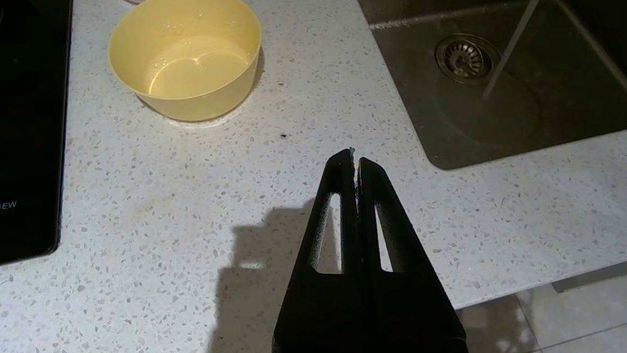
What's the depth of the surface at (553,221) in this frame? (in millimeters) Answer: around 279 millimeters
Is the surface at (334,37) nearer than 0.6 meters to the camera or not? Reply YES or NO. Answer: YES
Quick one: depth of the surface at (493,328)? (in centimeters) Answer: around 94.4 centimeters
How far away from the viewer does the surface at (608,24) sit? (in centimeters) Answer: around 64.8 centimeters
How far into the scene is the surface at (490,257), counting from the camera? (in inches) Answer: around 10.5 inches
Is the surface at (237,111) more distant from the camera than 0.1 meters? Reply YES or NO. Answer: YES
